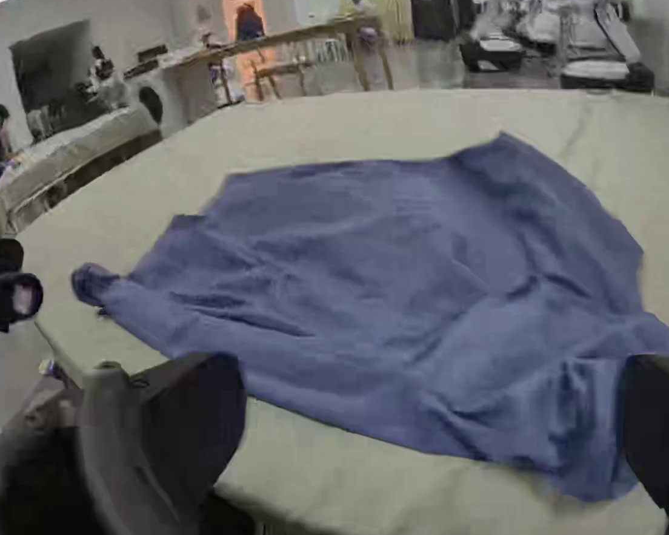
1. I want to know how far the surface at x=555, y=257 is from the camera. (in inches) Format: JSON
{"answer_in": 11.6}
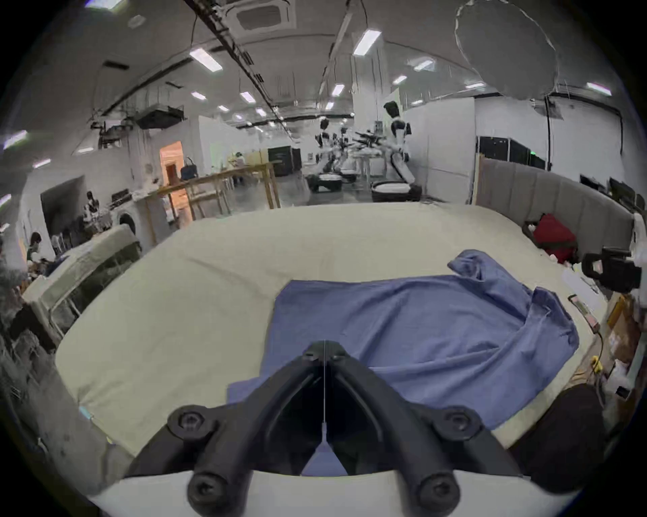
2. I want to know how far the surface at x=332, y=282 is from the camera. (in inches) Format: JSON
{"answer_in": 16.1}
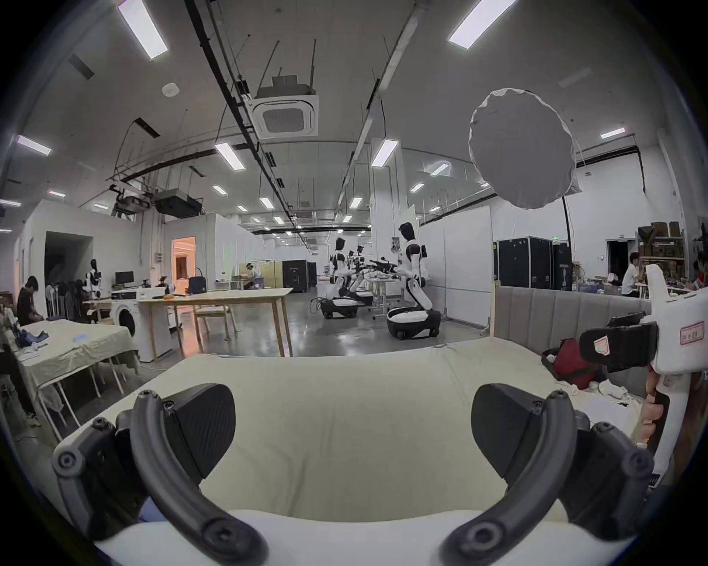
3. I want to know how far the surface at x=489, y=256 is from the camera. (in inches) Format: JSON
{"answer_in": 97.8}
